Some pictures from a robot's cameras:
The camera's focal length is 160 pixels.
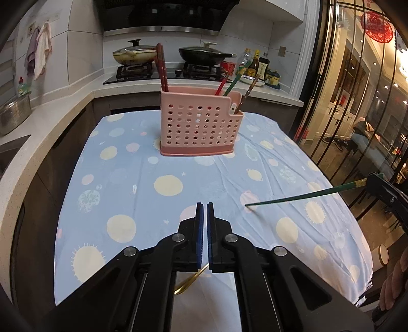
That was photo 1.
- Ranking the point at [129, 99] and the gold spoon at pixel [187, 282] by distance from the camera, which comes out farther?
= point at [129, 99]
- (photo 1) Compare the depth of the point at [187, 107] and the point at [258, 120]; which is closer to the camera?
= point at [187, 107]
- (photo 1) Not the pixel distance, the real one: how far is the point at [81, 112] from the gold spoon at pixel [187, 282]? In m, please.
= 0.678
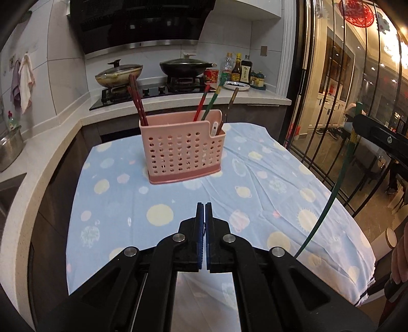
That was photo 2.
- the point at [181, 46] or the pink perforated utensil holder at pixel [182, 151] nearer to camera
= pink perforated utensil holder at pixel [182, 151]
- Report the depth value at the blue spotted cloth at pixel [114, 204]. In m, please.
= 0.297
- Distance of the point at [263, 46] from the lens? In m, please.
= 0.984
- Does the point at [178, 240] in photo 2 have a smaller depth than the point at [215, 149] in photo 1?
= yes
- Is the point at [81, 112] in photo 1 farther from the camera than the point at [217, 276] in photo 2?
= yes
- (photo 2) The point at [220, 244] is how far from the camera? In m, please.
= 0.077
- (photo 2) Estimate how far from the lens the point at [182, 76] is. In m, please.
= 0.871
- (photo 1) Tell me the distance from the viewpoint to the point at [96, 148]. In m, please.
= 0.333
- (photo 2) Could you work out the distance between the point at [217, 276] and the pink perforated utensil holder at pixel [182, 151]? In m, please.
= 0.249
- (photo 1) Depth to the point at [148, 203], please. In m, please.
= 0.252
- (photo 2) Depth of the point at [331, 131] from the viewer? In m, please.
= 2.683
